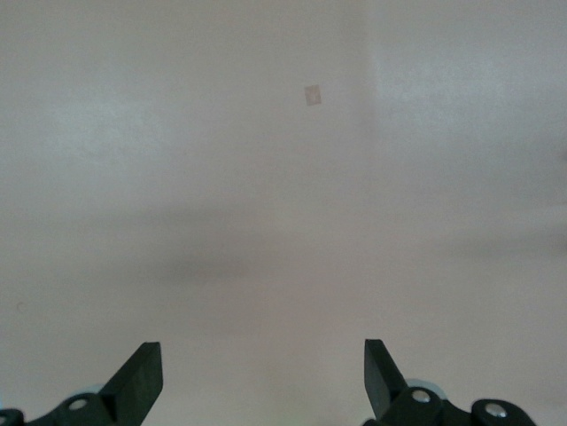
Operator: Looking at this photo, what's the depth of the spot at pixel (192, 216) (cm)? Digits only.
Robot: 60.7
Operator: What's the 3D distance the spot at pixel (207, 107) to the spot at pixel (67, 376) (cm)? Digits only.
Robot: 60.3
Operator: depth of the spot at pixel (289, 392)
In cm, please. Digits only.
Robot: 66.1
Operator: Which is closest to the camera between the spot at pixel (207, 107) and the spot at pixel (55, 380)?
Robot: spot at pixel (207, 107)
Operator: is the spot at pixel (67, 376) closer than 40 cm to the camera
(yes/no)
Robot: No
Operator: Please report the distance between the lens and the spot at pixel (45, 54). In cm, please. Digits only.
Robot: 56.8
